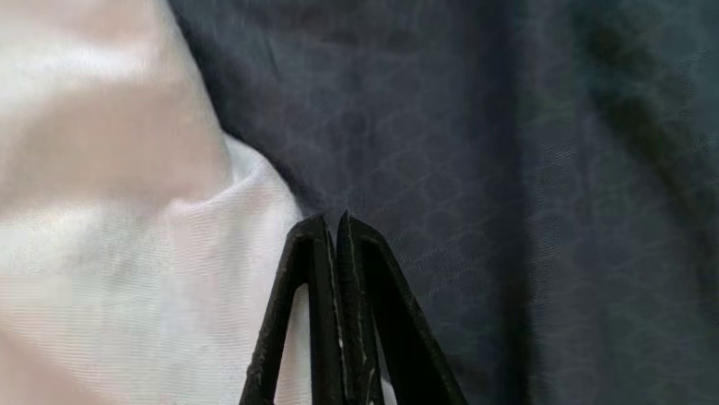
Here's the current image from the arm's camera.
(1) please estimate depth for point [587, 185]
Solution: The camera is 0.129m from point [587, 185].
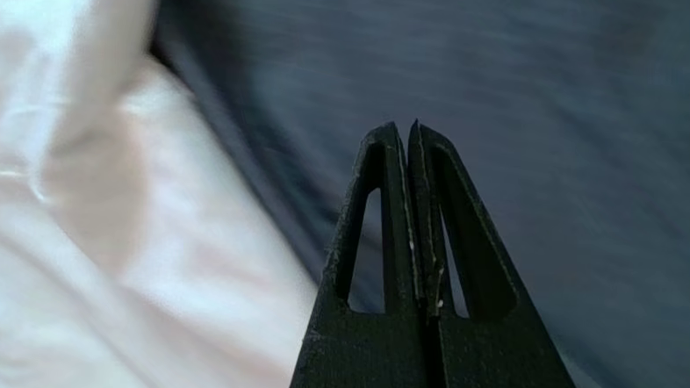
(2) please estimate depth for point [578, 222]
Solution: The camera is 0.194m from point [578, 222].
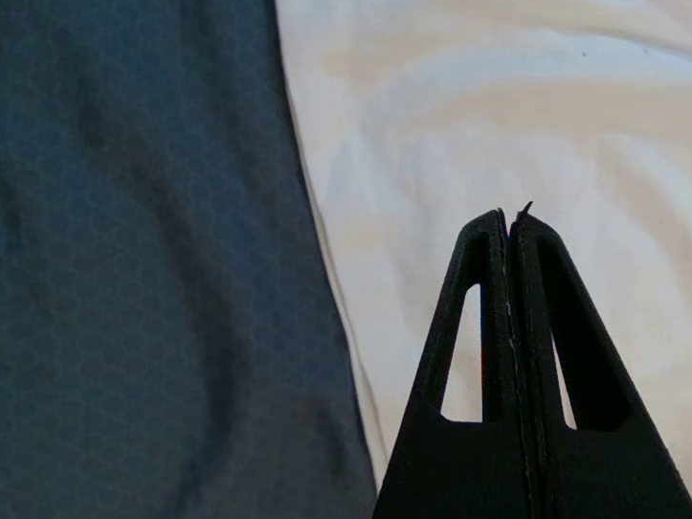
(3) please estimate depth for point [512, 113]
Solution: The camera is 0.265m from point [512, 113].
